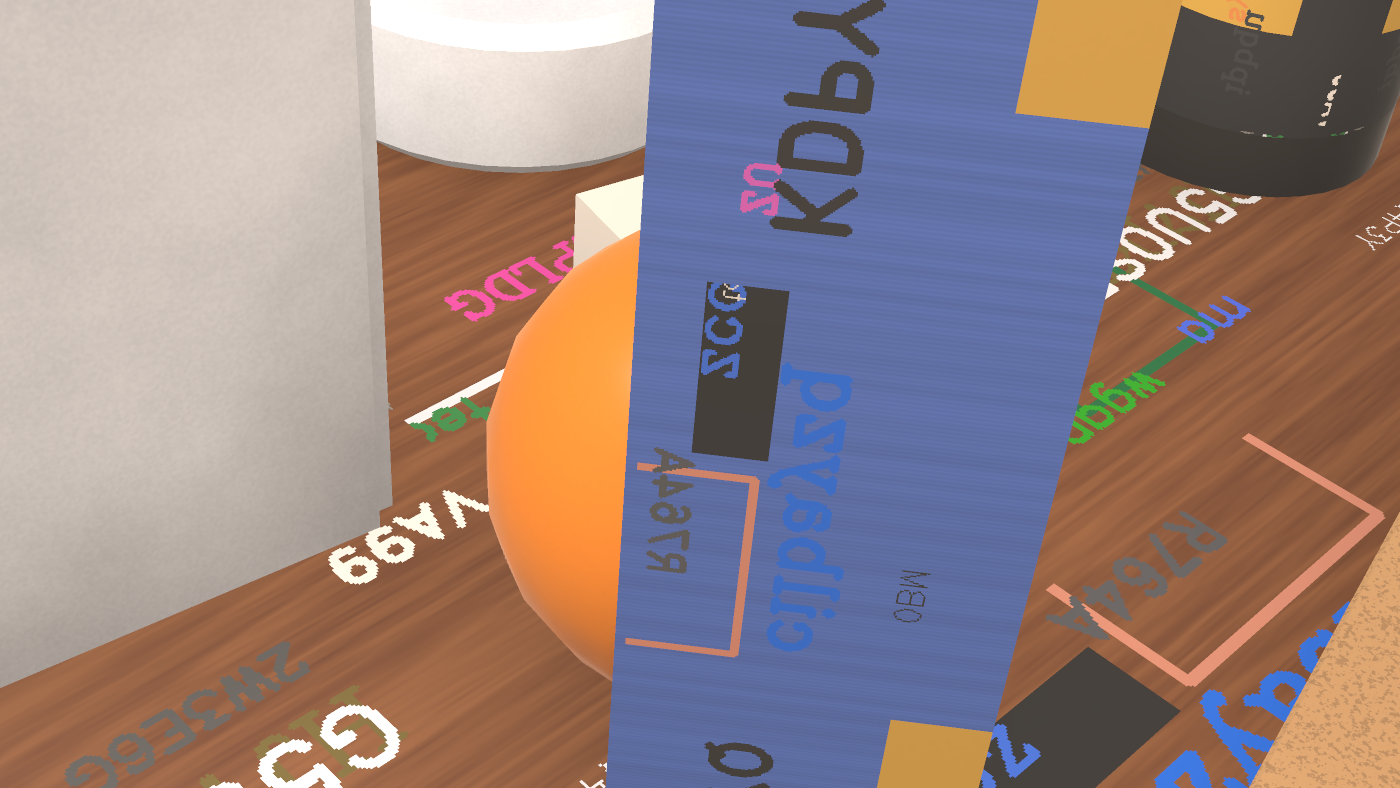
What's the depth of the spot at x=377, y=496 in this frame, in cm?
In camera coordinates, the spot at x=377, y=496 has a depth of 30.6 cm.
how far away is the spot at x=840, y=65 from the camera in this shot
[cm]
The range from the camera to the spot at x=840, y=65 is 14.2 cm.
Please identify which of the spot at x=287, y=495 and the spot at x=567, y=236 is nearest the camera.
Between the spot at x=287, y=495 and the spot at x=567, y=236, the lens is nearest to the spot at x=287, y=495.
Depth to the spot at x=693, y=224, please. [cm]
The spot at x=693, y=224 is at a depth of 15.2 cm.
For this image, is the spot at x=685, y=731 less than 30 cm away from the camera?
Yes.
